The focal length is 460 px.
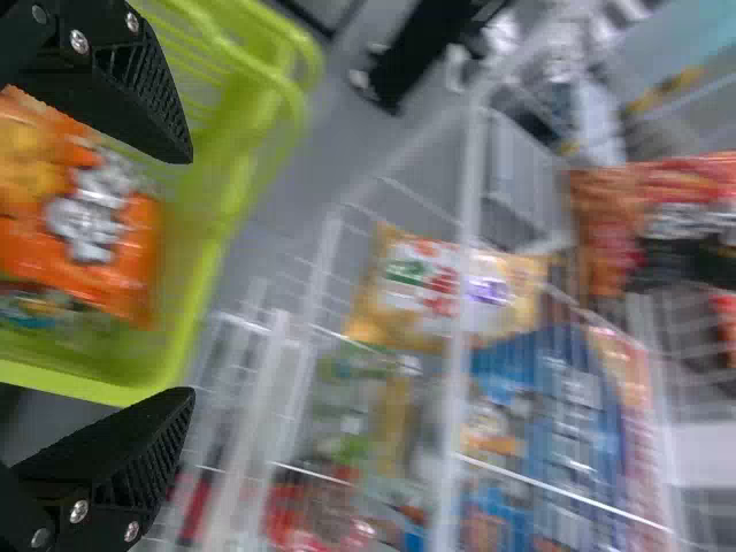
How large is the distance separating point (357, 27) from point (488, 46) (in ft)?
2.91

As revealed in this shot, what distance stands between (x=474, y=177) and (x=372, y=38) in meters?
1.78

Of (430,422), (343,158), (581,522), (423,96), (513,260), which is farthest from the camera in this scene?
(423,96)

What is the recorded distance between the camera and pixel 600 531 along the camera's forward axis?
0.36 meters

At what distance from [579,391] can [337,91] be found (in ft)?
4.99

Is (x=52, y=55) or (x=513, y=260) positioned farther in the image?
(x=513, y=260)

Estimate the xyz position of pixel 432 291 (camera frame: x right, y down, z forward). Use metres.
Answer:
(0.077, 0.023, 0.583)

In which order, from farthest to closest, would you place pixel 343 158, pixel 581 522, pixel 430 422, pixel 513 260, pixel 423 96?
pixel 423 96
pixel 343 158
pixel 513 260
pixel 430 422
pixel 581 522

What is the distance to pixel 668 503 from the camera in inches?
15.01

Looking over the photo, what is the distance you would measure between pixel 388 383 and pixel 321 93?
134.9 cm

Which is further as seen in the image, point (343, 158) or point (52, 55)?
point (343, 158)

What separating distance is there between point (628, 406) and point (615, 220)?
0.579ft

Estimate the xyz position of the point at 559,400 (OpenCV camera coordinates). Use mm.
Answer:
(180, 124, 437)

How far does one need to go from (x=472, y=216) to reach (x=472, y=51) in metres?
2.28

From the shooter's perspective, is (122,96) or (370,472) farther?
(370,472)

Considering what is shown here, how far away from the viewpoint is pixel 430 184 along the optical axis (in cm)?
185.1

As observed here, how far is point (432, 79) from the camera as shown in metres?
2.05

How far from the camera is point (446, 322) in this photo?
0.56 metres

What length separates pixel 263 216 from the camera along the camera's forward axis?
135.3 cm

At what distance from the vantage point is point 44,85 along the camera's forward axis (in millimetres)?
108

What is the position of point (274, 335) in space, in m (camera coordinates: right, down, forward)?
(-0.180, 0.113, 0.826)

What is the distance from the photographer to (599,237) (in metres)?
0.41

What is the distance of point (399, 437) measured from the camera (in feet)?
1.62
